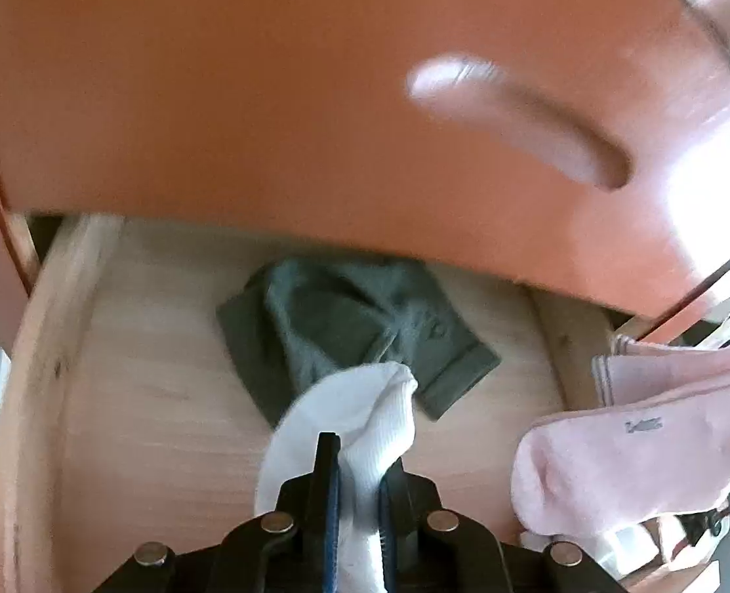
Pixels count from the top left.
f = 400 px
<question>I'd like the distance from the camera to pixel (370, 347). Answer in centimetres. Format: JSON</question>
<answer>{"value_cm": 20.6}</answer>
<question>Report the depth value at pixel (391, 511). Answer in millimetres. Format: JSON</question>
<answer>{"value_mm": 80}</answer>
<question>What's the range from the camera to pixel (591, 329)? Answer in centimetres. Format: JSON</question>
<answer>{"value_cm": 27.5}</answer>
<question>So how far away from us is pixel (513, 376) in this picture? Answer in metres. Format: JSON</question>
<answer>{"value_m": 0.285}</answer>
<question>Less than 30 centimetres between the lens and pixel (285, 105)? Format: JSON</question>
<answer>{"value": true}</answer>
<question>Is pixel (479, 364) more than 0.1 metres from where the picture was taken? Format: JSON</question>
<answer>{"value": true}</answer>
